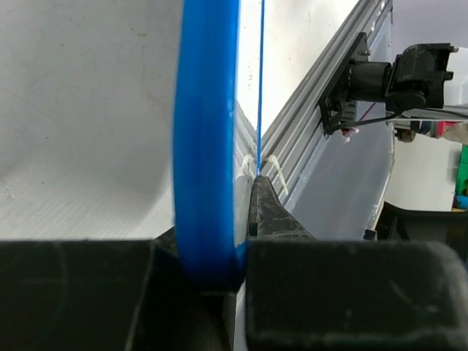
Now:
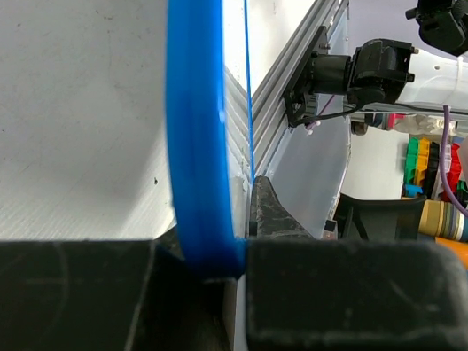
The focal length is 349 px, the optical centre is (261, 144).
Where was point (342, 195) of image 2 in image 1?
[386, 204]
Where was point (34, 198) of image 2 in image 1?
[72, 199]
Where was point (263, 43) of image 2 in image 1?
[297, 52]
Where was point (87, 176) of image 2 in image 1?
[120, 180]
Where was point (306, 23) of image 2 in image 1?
[345, 30]
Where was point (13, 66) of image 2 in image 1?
[57, 82]
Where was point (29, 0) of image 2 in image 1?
[72, 23]
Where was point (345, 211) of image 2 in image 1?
[388, 221]
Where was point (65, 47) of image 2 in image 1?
[102, 63]
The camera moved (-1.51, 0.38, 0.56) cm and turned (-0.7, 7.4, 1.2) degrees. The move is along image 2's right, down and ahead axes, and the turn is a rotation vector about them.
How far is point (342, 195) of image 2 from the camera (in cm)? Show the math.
Same point in image 1: (386, 204)
Lens distortion: small
Corrected for the turn = (386, 204) rotated by (0.7, -7.4, -1.2) degrees = (338, 195)
Shift in x = 338 - 342 = -4 px, too small to triangulate
Depth by eye ~ 159.9 cm
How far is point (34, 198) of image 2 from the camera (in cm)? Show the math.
Same point in image 1: (72, 199)
Lens distortion: small
Corrected for the turn = (72, 199) rotated by (0.7, -7.4, -1.2) degrees = (11, 204)
Shift in x = 11 - 34 = -23 px
Pixels from centre = 11 - 261 = -250 px
Depth = (focal length * move right - pixels from centre * move ahead) / shift = (349 * (-1.51) - (-250) * 0.56) / (-23) = (-526.99 - (-140)) / (-23) = -386.99 / (-23) = 16.8 cm
